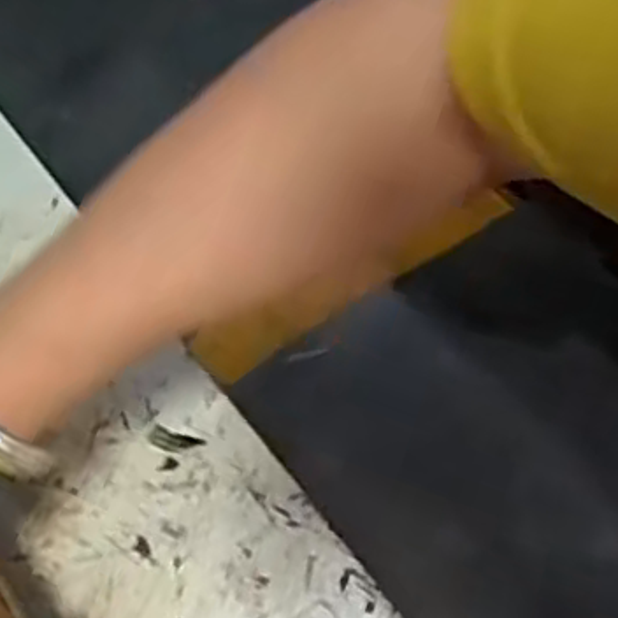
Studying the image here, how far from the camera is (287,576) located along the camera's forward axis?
1.594 feet

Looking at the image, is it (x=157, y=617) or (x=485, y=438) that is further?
(x=485, y=438)

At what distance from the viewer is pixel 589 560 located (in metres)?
1.42

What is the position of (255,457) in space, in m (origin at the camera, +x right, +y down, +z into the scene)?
(-0.027, 0.075, 0.523)

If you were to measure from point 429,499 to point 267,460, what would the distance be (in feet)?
3.14

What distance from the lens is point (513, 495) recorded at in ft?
4.74

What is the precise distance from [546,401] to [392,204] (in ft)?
3.95

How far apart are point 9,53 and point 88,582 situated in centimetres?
192.4

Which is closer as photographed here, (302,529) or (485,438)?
(302,529)

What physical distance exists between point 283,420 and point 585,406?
1.399 feet

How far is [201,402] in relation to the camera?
543mm

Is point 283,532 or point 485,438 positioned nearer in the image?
point 283,532

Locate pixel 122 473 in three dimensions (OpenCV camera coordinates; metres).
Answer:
(-0.095, 0.083, 0.525)

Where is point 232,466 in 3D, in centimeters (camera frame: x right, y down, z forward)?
(-3.9, 7.9, 52.2)

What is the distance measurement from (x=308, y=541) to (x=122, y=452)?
0.359 ft

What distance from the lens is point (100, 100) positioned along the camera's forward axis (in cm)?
225.4

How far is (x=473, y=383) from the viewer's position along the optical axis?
4.757 feet

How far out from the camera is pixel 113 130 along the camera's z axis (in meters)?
2.26

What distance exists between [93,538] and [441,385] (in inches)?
38.65

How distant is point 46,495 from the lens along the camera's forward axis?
0.52 metres

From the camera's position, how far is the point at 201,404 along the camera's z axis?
0.54m
